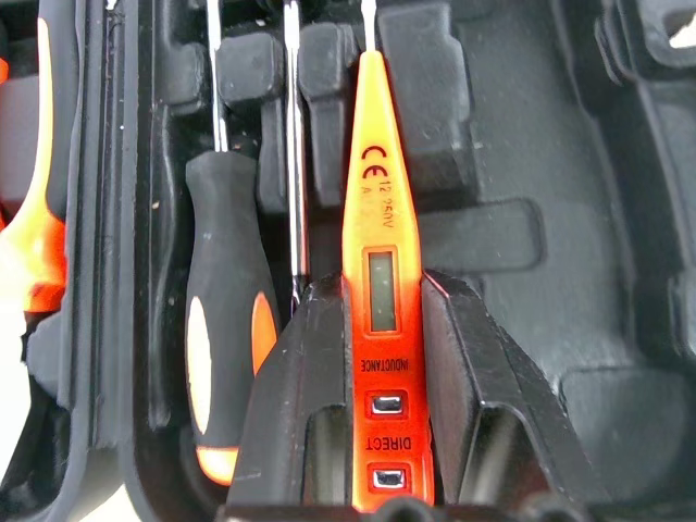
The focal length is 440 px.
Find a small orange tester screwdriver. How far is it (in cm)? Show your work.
Location: (381, 218)
Opposite edges: (343, 279), (421, 275)
Size in pixels = √((421 - 343)² + (279 - 275)²) = 78 px
Real size ≈ 1.7 cm
Depth = focal length · real size / size in pixels = 440 · 1.7 / 78 = 9.6 cm
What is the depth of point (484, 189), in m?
0.11
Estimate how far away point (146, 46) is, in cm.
12.2
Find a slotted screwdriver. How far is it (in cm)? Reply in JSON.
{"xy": [223, 327], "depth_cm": 10.3}
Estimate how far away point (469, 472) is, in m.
0.06
